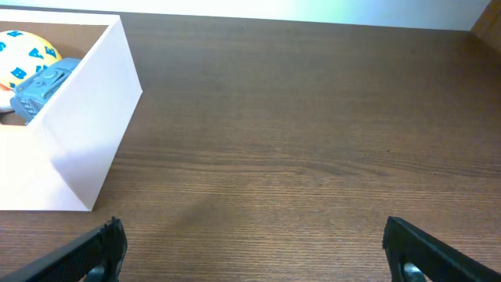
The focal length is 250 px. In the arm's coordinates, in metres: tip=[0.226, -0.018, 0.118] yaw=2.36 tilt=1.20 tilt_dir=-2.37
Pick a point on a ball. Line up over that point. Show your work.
Ball: at (28, 54)
Spot straight below the gripper: below the image
Gap right in the image ≈ -0.225 m
Gap up in the image ≈ 0.198 m
Image right, in the arm's axes = (cos(yaw), sin(yaw)) = (cos(2.36), sin(2.36)) = (-0.710, 0.704)
Image up, in the arm's axes = (-sin(yaw), cos(yaw)) = (-0.704, -0.710)
Move = gap right * image right + gap up * image up = -0.225 * (-0.710, 0.704) + 0.198 * (-0.704, -0.710) = (0.020, -0.299) m
Goal = tip + move = (0.226, -0.018) + (0.020, -0.299) = (0.246, -0.317) m
Distance to move = sqrt(0.020^2 + (-0.299)^2) = 0.300 m
Lined up already (within 0.02 m)? 0.300 >= 0.02, so no
